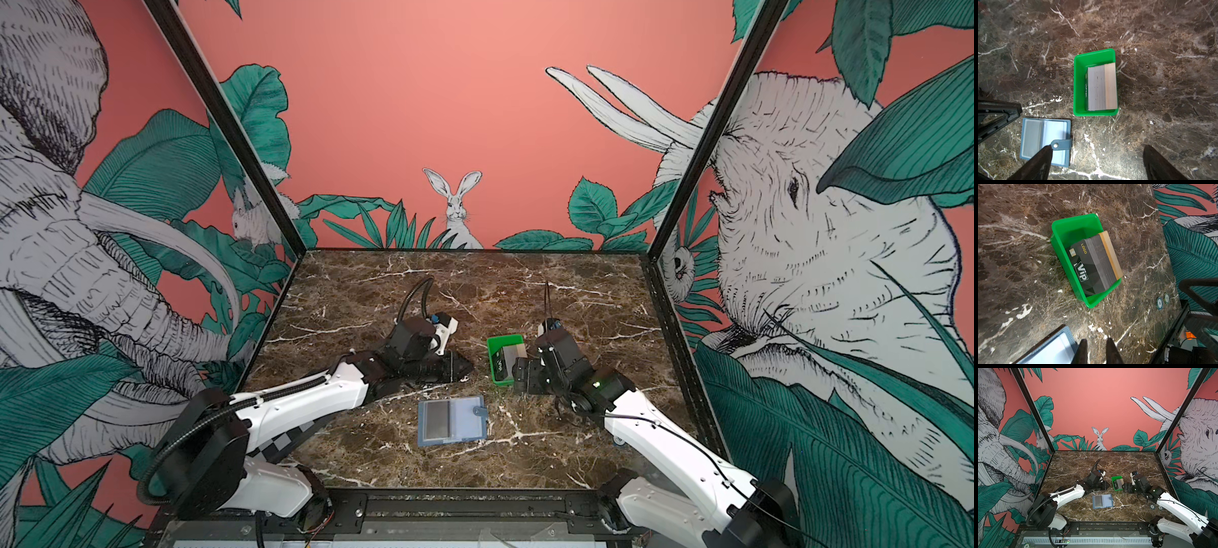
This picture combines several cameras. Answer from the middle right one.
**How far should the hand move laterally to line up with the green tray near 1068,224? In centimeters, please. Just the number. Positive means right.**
-4.0

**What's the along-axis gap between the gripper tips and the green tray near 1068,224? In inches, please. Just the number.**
5.7

